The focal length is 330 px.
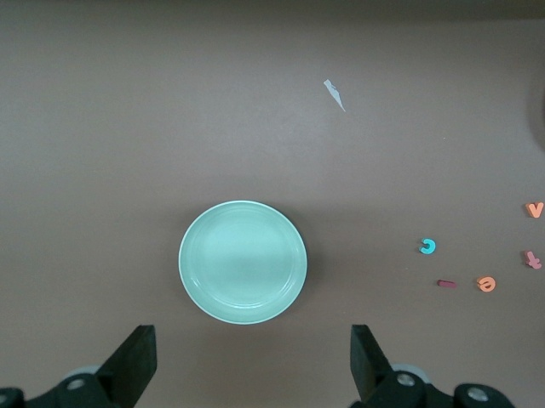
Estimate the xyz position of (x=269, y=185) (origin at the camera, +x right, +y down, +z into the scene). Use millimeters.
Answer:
(-9, -34, 516)

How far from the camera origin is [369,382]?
120 millimetres

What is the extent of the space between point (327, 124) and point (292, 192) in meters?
0.117

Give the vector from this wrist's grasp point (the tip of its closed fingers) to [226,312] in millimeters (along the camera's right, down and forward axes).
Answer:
(-67, 106, 363)

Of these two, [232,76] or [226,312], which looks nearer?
[232,76]

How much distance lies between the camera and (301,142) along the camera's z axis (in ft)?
1.664

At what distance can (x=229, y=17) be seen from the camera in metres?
0.483

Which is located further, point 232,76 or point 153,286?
point 153,286

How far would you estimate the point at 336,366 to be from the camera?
55.6 cm

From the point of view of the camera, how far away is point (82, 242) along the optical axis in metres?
0.530

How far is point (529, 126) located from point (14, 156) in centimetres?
80.0

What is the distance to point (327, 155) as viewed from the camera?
51.0 cm

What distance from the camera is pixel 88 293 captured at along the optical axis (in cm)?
54.1

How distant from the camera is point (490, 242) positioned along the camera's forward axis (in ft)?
1.723

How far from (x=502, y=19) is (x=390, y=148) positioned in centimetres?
24.5

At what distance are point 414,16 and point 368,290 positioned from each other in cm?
42.4

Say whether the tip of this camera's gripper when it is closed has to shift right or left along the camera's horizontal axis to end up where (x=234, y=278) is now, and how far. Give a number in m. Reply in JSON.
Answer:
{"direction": "left", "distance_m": 0.055}

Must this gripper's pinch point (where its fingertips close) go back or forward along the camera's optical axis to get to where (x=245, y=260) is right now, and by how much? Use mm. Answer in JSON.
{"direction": "forward", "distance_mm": 363}

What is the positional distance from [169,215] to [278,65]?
285 millimetres

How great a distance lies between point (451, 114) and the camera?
500 millimetres

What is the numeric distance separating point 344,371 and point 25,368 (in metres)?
0.543

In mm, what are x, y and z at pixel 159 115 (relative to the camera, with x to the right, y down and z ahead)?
(-176, -142, 502)

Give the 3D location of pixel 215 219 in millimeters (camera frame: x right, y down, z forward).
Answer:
(-93, 19, 512)

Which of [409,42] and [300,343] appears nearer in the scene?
[409,42]

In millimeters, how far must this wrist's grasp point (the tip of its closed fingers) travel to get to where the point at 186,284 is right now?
373
